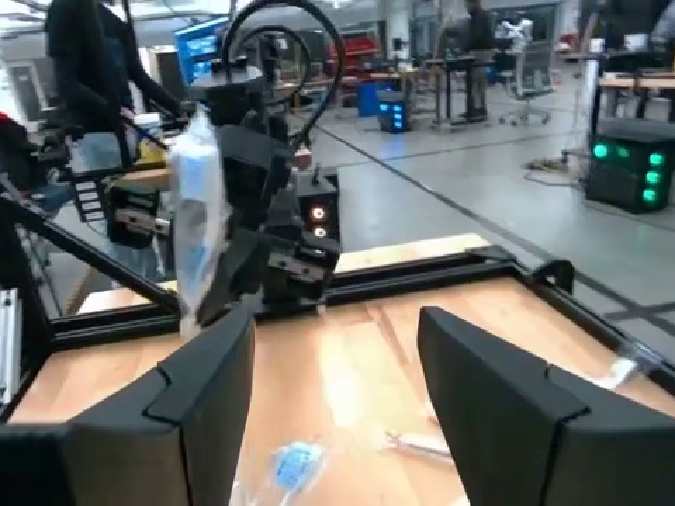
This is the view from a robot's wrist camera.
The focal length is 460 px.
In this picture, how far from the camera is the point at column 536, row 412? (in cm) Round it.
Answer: 7 cm.
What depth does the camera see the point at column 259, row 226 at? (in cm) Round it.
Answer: 35 cm.
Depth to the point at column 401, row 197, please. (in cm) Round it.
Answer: 396 cm.
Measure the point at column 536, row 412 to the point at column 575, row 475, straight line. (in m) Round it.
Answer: 0.01 m.
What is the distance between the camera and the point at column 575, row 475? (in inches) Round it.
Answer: 2 in.
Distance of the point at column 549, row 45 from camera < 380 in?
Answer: Yes.
